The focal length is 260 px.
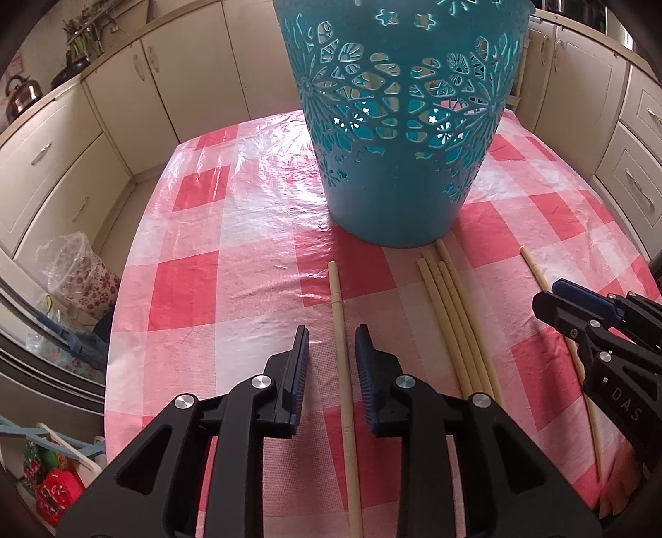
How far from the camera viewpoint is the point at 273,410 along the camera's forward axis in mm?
70

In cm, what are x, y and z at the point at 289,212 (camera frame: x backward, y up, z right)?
(-18.6, 4.2, -3.0)

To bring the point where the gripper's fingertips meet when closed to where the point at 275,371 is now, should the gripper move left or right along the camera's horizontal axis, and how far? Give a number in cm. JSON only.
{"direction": "left", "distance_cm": 1.9}

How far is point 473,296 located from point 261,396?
0.129 m

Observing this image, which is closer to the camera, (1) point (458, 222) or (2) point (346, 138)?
(2) point (346, 138)

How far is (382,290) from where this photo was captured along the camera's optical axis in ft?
0.475

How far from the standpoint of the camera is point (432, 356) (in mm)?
120

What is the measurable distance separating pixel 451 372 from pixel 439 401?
0.181ft

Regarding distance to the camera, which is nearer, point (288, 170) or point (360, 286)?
point (360, 286)

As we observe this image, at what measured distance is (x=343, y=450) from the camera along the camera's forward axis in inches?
3.83

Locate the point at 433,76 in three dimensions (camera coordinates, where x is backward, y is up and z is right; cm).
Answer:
(-6.5, 6.7, 3.7)

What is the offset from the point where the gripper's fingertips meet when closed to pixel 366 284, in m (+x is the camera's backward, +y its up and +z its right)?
(-0.017, 0.026, 0.022)

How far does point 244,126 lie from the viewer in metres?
0.281

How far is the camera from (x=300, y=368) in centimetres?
9.1

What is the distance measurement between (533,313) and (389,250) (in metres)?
0.107

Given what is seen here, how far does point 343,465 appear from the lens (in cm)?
9.2

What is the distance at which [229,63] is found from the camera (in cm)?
69.1

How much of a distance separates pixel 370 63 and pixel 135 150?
4.535ft

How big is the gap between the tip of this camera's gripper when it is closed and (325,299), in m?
0.023

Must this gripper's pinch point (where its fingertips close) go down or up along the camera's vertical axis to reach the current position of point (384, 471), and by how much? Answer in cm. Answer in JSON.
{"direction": "down", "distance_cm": 5.9}

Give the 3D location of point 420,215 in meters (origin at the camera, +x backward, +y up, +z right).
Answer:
(-0.134, 0.030, 0.051)

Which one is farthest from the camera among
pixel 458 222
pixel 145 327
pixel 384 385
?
pixel 458 222

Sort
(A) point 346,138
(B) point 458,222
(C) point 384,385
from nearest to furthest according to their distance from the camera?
(C) point 384,385, (A) point 346,138, (B) point 458,222

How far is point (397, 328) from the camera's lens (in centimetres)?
13.1

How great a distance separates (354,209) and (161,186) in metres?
0.212

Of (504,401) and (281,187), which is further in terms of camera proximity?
(281,187)

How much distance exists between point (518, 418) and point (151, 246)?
280 millimetres
